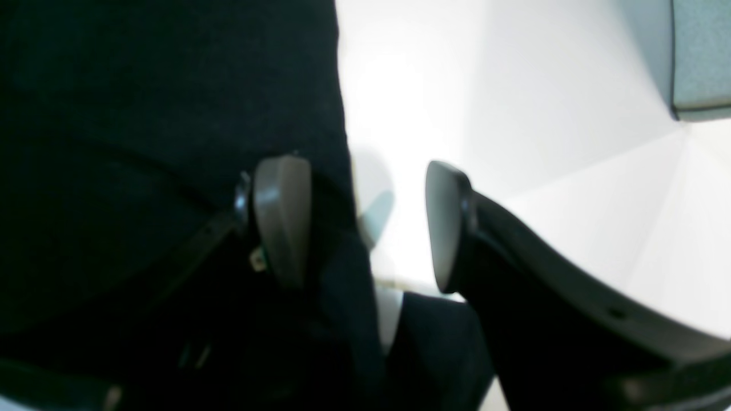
[INFO] the surface at x=613, y=88 z distance from camera (centimetres): 16
[INFO] depth difference (the surface at x=661, y=48 farther than the surface at x=115, y=57) (centimetres): 7
[INFO] the surface at x=272, y=64 distance from lens (centimetres): 11
[INFO] closer one (the surface at x=561, y=124, the surface at x=659, y=228): surface at x=561, y=124
[INFO] the surface at x=374, y=135 observed depth (centimetres): 12
